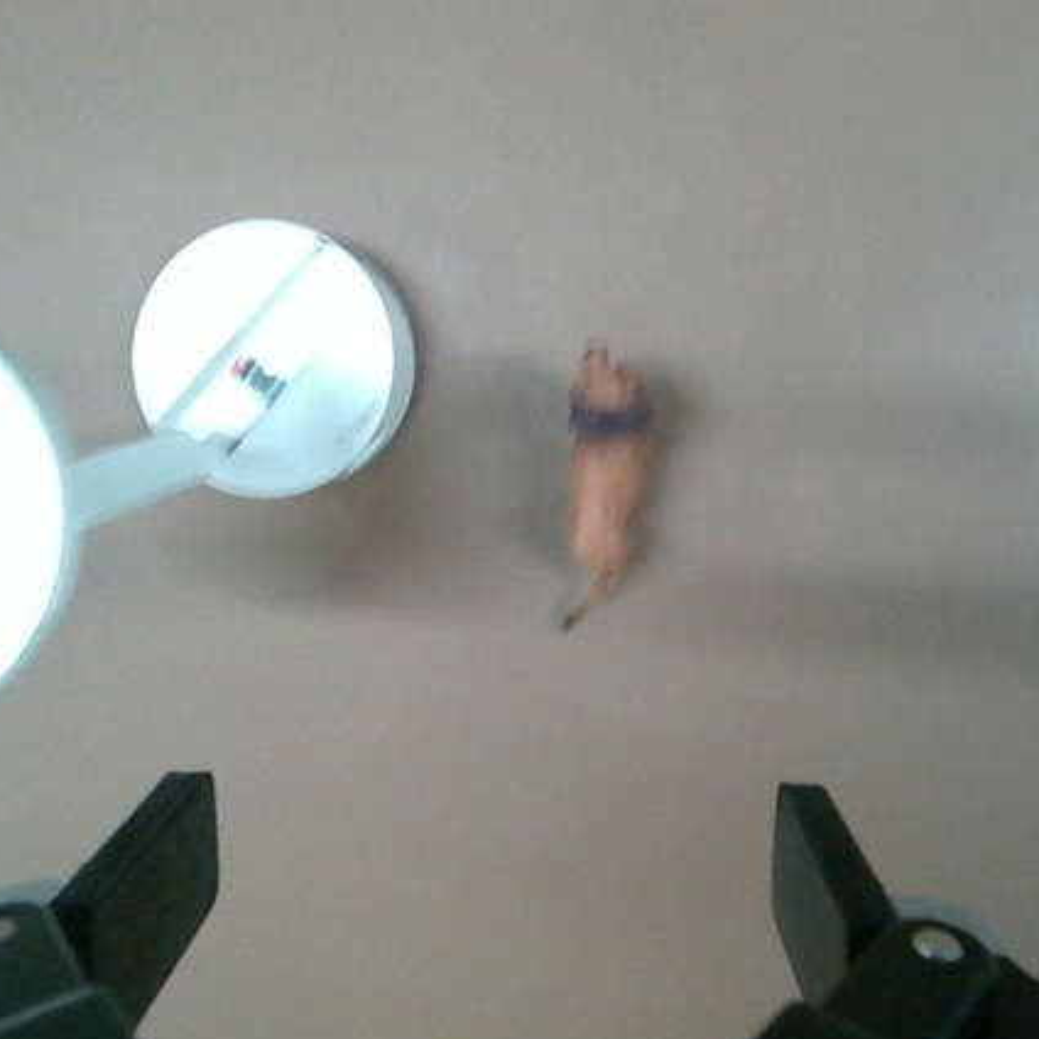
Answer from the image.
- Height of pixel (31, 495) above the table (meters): 0.217
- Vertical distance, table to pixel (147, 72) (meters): 0.000
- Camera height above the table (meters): 0.432
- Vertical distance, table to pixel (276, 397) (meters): 0.029
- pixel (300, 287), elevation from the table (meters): 0.029
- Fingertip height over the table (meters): 0.278
